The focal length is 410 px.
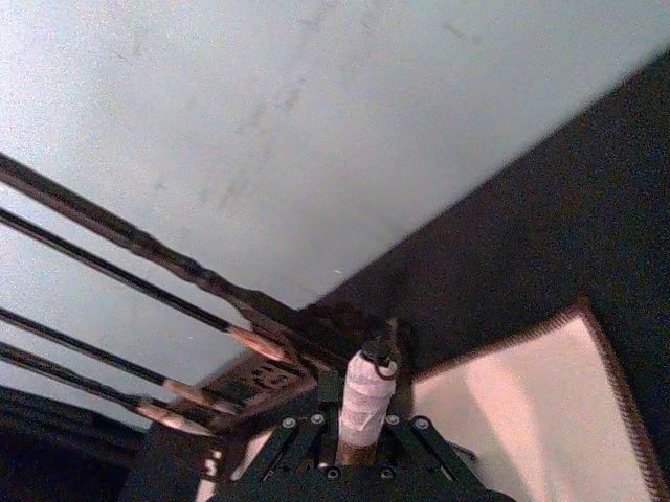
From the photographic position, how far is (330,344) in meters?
0.263

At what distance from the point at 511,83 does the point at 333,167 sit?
0.155m

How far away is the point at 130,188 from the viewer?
41.8 centimetres

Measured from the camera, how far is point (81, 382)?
0.364m

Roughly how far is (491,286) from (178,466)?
0.571 meters

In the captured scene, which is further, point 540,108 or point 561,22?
point 540,108

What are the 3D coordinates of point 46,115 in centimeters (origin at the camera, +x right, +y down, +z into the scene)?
(-25.4, -12.1, 36.3)

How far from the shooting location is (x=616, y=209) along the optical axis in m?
0.233

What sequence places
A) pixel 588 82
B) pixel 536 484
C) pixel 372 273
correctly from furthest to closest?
pixel 372 273 → pixel 588 82 → pixel 536 484

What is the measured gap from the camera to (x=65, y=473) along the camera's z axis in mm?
920

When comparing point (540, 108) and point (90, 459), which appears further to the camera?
point (90, 459)

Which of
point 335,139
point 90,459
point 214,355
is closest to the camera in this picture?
point 335,139

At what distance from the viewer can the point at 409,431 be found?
5.48 inches

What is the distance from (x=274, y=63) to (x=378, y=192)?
0.143 m

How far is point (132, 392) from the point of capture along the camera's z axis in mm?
853

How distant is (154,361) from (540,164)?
0.681 metres

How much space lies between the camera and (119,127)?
36.3cm

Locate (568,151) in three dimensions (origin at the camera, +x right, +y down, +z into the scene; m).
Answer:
(0.165, -0.070, 0.285)

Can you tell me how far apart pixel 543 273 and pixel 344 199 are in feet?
0.637

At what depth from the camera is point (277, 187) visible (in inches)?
15.46

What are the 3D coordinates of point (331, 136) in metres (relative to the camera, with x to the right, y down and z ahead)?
(-0.001, -0.096, 0.344)

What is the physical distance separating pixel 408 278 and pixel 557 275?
0.143m

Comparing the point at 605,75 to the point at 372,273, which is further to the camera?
the point at 372,273
